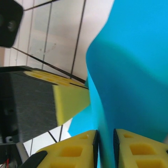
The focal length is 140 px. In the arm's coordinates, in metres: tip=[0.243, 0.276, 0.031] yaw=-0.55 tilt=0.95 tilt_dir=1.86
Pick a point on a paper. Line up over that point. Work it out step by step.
Paper: at (155, 70)
Where the gripper would land: (106, 136)
Offset right in the picture ≈ 0.027 m
Offset up in the picture ≈ 0.044 m
Picture right, in the arm's axes = (cos(yaw), sin(yaw)) = (cos(-0.55), sin(-0.55)) = (0.853, -0.523)
Picture up, in the arm's axes = (-sin(yaw), cos(yaw)) = (0.523, 0.853)
Move = offset right · picture right + offset up · picture up = 0.027 · (0.853, -0.523) + 0.044 · (0.523, 0.853) = (0.046, 0.023) m
New position = tip + move = (0.243, 0.276) + (0.046, 0.023) = (0.289, 0.299) m
Distance to move = √(0.046² + 0.023²) = 0.051 m
Lined up to begin with (within 0.02 m)? 0.051 ≥ 0.02, so no
